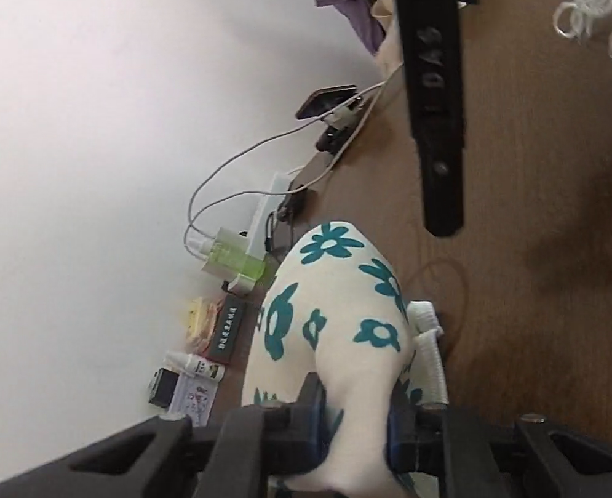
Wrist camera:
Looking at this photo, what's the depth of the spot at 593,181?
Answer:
Maybe 16.4 centimeters.
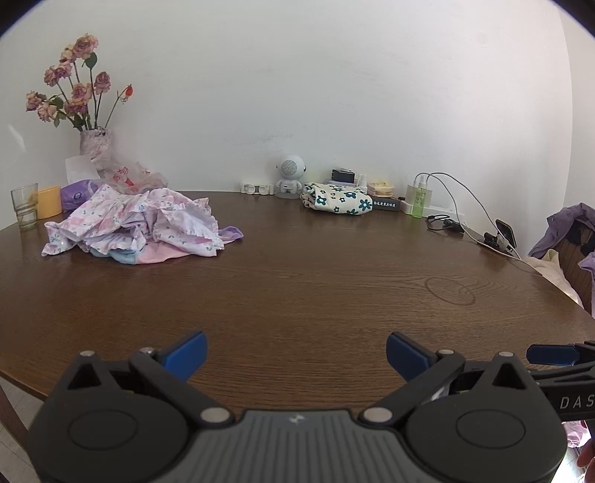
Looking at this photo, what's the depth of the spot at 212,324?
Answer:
Maybe 23.8 centimeters.
